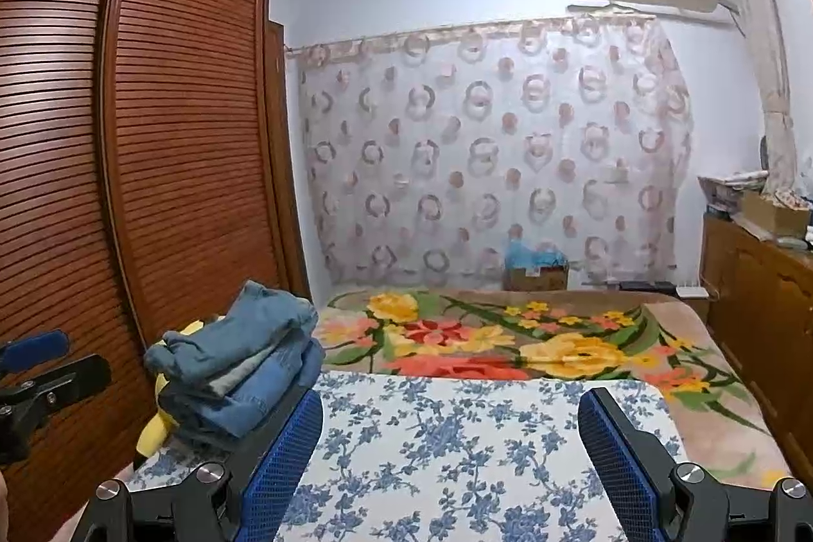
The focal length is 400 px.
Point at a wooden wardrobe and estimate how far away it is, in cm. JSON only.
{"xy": [116, 173], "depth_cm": 66.8}
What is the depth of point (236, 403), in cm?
40.0
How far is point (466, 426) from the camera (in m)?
0.450
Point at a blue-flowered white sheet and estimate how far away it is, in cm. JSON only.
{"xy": [451, 539], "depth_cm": 29.9}
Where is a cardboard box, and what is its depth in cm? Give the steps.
Pixel: (551, 277)
Endpoints: (504, 281), (567, 278)
Size in the image = sqrt((567 - 504)**2 + (281 - 278)**2) = 63 px
Physical size ~ 31.3 cm
Distance = focal length * physical size / size in the image = 400 * 31.3 / 63 = 198.7 cm
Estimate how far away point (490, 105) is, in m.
1.917
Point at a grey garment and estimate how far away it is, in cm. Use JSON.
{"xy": [262, 315], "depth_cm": 48.7}
